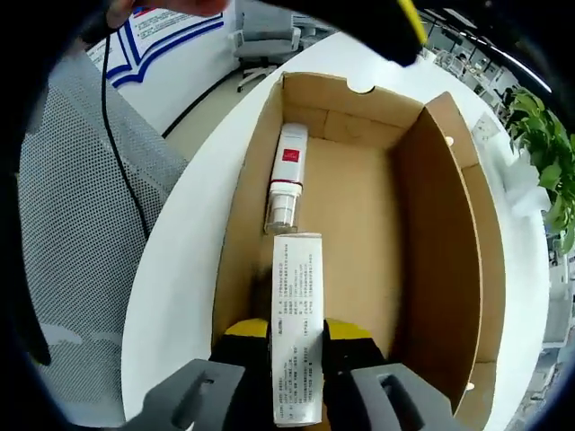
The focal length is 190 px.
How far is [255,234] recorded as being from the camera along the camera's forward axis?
0.137 meters

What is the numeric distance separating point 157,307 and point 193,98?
1932mm

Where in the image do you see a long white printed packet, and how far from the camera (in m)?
(296, 315), 0.095 m

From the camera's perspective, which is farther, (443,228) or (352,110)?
(352,110)

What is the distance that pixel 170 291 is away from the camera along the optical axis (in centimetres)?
14.5

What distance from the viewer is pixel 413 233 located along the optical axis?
164 mm

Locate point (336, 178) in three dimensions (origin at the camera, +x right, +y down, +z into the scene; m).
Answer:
(0.041, -0.056, 0.191)

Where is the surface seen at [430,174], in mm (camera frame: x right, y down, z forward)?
(125, -53, 141)

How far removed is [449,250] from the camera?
0.113 metres

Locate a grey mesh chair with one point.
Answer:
(73, 224)

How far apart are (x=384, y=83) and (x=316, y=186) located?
0.353 meters

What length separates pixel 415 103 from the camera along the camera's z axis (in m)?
0.137

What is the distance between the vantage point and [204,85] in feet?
4.192

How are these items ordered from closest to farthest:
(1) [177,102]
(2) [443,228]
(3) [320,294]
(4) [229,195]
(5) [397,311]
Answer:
(3) [320,294]
(2) [443,228]
(5) [397,311]
(4) [229,195]
(1) [177,102]

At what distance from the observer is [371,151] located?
0.209 meters

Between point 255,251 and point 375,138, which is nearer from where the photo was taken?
point 255,251

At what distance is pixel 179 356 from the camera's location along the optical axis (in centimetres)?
12.5

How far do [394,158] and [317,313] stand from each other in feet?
0.681

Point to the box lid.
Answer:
(482, 233)

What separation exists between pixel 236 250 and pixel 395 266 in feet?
0.479
